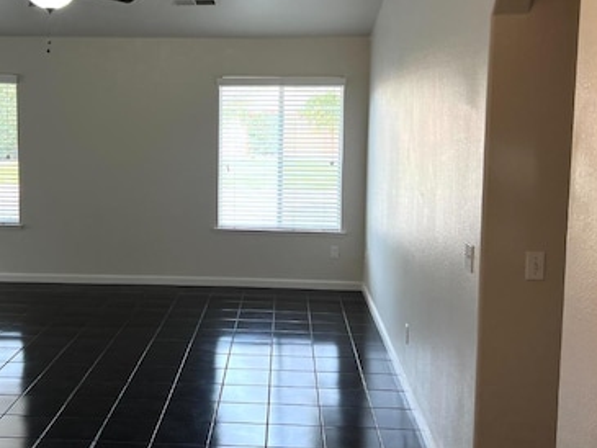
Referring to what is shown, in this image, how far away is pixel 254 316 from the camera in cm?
619

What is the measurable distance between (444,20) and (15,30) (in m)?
4.82

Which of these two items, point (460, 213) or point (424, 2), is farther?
point (424, 2)

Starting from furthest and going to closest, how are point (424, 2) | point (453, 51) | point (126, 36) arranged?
point (126, 36) > point (424, 2) > point (453, 51)

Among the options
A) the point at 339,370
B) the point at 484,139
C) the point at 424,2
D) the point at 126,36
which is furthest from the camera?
the point at 126,36

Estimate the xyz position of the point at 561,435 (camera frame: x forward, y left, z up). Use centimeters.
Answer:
(198, -69, -56)

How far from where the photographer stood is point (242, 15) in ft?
20.3

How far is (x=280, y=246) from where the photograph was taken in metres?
7.18

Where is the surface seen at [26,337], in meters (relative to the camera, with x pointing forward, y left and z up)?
(5.37, 2.15, -0.90)

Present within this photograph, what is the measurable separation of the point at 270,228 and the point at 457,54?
166 inches

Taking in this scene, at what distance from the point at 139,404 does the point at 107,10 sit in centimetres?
368

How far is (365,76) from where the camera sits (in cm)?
691

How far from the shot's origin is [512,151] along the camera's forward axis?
2.68 meters

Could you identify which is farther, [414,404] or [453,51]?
[414,404]

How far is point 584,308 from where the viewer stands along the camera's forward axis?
1.82 metres

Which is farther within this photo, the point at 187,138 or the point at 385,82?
the point at 187,138

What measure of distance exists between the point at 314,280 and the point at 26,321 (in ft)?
9.42

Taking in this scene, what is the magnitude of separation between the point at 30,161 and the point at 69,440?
4.04 m

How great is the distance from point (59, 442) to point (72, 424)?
0.74 feet

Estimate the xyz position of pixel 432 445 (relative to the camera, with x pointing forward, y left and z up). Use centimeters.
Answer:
(373, -67, -112)

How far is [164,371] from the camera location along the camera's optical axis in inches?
186

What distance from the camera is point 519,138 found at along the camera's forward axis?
8.75 ft

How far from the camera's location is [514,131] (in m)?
2.66
